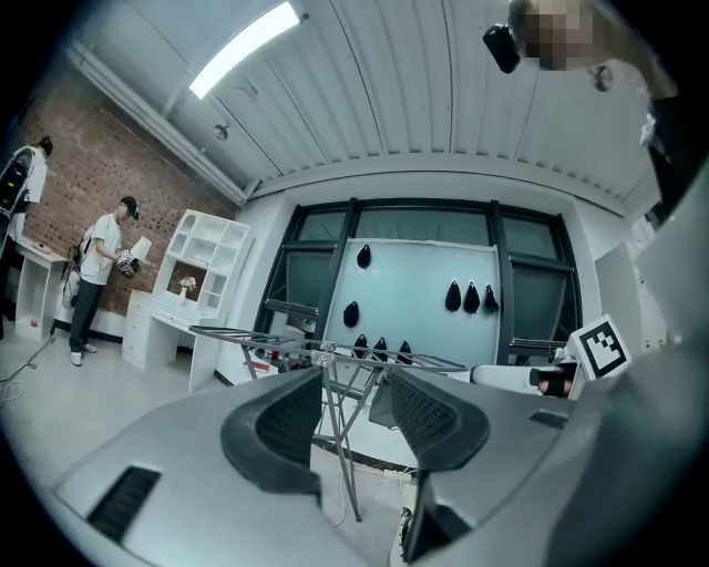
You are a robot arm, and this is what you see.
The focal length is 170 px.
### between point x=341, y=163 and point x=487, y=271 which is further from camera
point x=341, y=163

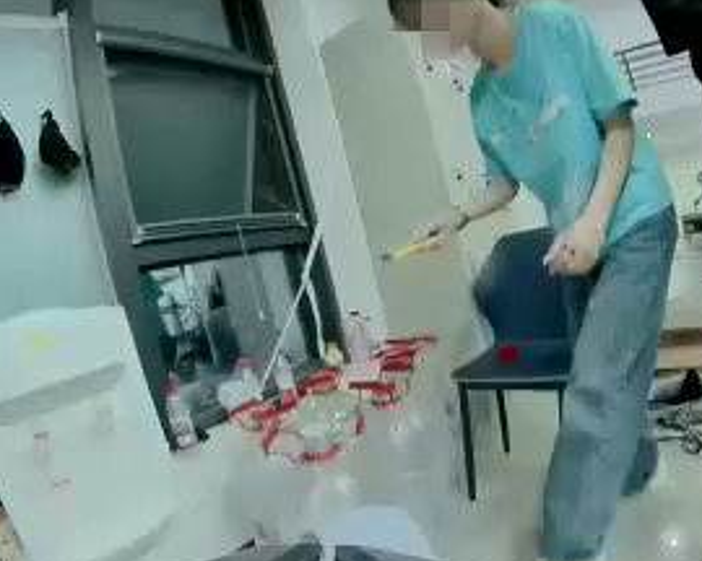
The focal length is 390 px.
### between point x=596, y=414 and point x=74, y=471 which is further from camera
point x=596, y=414

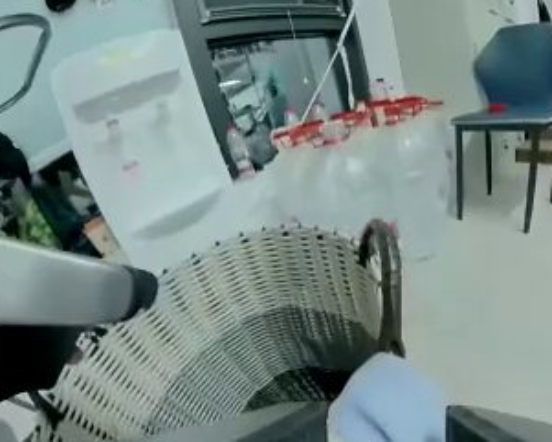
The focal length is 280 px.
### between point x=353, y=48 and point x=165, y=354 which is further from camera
point x=353, y=48

